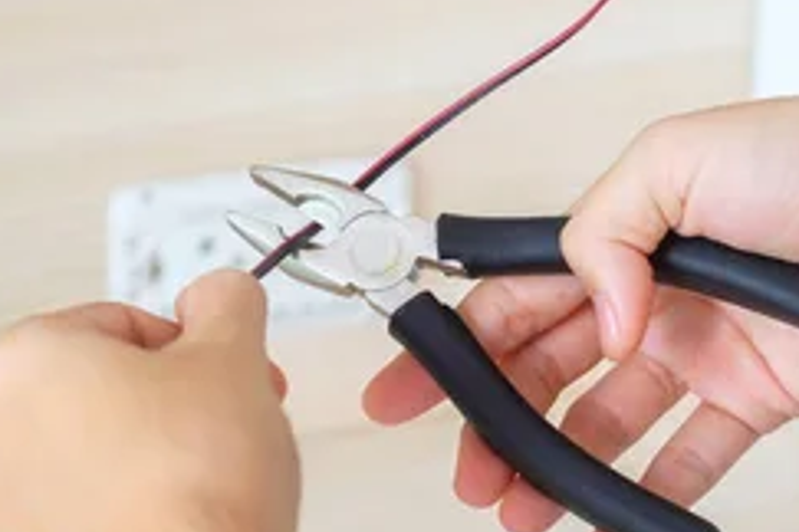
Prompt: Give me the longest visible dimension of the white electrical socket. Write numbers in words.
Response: Twelve centimetres.

